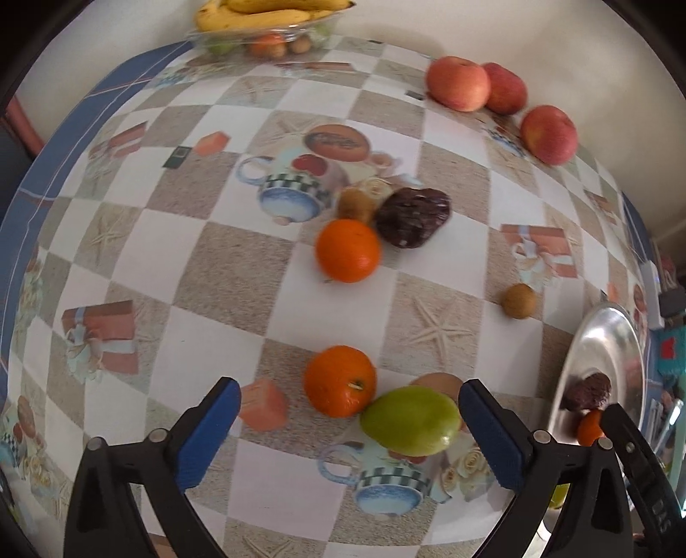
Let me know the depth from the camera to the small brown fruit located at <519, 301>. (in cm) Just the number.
14.7
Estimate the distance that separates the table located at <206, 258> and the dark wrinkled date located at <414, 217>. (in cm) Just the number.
12.7
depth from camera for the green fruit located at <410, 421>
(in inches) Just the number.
4.3
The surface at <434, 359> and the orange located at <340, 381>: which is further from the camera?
surface at <434, 359>
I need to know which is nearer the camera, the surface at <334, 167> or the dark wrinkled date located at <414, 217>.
dark wrinkled date located at <414, 217>
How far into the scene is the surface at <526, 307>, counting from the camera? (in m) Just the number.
0.146
